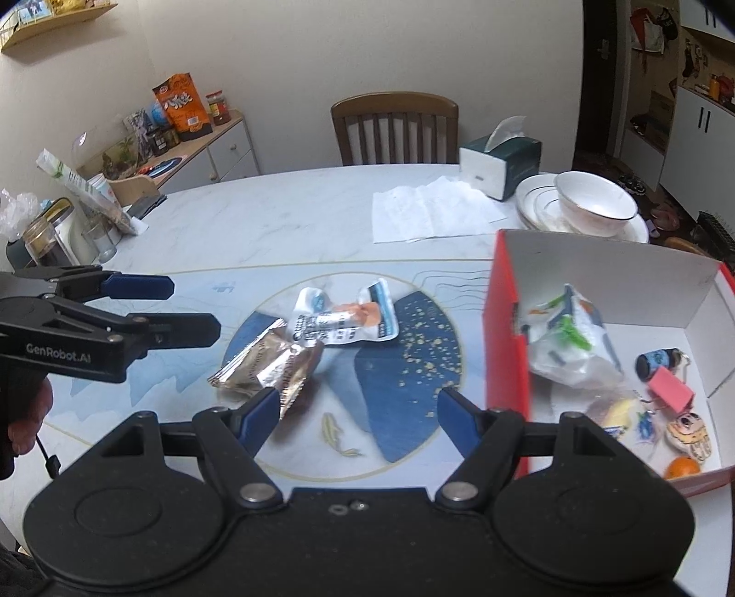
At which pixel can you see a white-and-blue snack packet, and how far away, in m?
(345, 317), 0.344 m

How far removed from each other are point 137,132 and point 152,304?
90.7cm

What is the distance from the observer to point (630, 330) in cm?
29.3

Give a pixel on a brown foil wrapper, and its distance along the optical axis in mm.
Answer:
(271, 365), 283 mm

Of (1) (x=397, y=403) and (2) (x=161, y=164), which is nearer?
(1) (x=397, y=403)

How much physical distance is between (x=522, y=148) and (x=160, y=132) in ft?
3.784

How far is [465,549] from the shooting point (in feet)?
0.136

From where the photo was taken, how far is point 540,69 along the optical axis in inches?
33.30

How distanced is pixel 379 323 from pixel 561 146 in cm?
123.5

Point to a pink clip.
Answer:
[671,391]

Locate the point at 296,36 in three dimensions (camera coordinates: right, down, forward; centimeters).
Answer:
(-22.2, -96.2, 88.2)

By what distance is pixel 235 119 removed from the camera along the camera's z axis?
1.094 meters

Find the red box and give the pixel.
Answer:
(506, 349)

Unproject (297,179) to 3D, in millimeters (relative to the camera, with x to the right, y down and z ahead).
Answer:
(-123, -264, 629)

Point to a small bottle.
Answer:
[657, 361]

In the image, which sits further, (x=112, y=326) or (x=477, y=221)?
(x=477, y=221)

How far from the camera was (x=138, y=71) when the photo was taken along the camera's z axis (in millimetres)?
855

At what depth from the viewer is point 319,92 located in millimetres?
1049

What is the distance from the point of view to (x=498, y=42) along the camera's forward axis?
809 millimetres

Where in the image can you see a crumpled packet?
(570, 340)

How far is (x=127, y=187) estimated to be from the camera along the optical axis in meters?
0.708

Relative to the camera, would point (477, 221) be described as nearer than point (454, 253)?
No

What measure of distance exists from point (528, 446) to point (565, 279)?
0.261 metres
